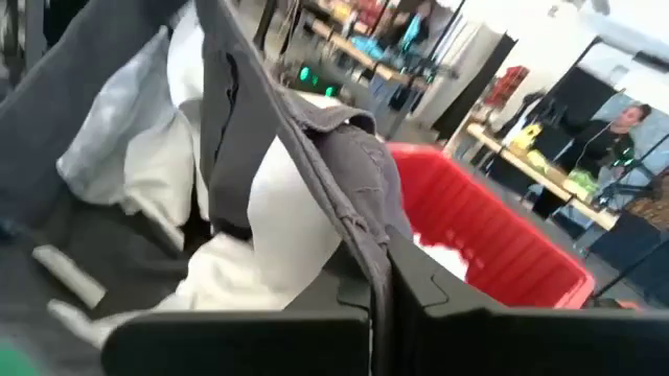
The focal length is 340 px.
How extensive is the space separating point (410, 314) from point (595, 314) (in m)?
0.035

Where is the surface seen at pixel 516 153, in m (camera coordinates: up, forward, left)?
(0.290, 2.740, -1.472)

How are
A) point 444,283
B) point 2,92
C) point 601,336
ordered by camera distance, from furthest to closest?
point 2,92
point 444,283
point 601,336

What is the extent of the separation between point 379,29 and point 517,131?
1783 millimetres

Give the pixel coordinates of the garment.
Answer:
(372, 245)

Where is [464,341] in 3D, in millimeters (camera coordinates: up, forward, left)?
(-20, 44, -17)

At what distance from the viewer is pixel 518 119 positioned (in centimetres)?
292.5

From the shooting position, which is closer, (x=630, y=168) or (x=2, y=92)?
(x=2, y=92)

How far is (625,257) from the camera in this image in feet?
8.874

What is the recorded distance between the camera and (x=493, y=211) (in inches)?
30.87

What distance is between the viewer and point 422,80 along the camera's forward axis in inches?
130.38

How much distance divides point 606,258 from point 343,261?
3.552m

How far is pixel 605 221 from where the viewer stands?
234.7cm

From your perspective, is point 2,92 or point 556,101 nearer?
point 2,92

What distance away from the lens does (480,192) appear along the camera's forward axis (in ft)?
2.635

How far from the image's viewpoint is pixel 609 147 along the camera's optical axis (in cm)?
292.7

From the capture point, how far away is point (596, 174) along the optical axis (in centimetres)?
291.6

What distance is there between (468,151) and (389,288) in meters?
3.267
